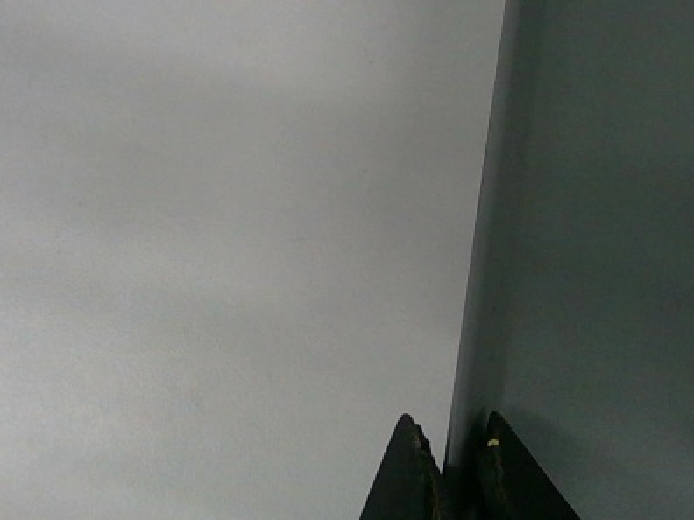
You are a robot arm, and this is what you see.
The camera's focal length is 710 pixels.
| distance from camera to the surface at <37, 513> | 0.17 m |
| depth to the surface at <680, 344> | 0.10 m |
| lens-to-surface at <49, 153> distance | 0.19 m |
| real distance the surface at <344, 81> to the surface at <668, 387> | 0.12 m |
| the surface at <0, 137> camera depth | 0.19 m |
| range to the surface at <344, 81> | 0.19 m |
